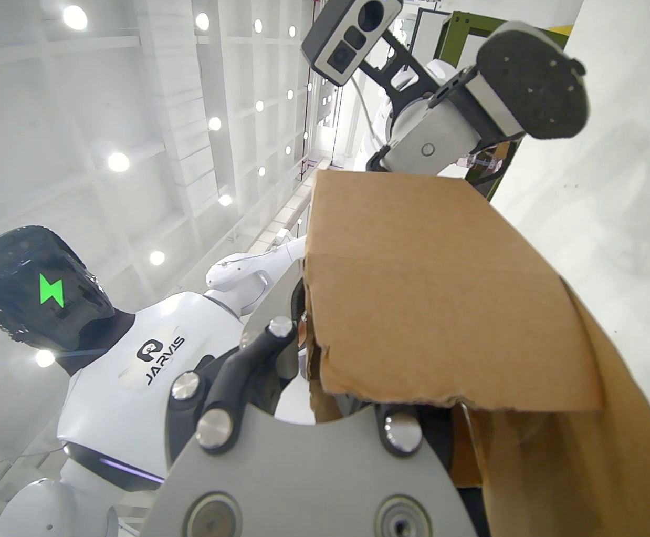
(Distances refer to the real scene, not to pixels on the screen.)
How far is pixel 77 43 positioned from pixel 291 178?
5087 mm

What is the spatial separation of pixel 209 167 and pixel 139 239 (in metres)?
1.824

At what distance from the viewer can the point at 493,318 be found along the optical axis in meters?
0.063

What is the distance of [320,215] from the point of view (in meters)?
0.086

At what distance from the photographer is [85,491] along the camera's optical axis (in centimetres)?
29.4

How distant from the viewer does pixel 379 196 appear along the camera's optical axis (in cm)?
10.0

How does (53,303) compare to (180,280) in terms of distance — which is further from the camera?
(180,280)

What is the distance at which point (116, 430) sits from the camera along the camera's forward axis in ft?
0.970

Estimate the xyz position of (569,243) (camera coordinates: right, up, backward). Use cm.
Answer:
(31.3, 3.1, -29.9)

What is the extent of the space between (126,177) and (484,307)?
4806 millimetres

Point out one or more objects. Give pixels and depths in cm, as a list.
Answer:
- carton (438, 305): 6.5 cm

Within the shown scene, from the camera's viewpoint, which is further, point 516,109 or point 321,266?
point 516,109

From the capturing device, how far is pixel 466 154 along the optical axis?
15.8 centimetres

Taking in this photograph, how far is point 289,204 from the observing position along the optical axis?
6951 millimetres

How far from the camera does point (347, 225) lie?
0.272 feet

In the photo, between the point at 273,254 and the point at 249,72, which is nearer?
the point at 273,254

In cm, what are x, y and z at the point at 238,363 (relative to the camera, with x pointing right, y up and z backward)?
(-2.6, -2.7, -7.3)

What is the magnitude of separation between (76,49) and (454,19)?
412.4cm
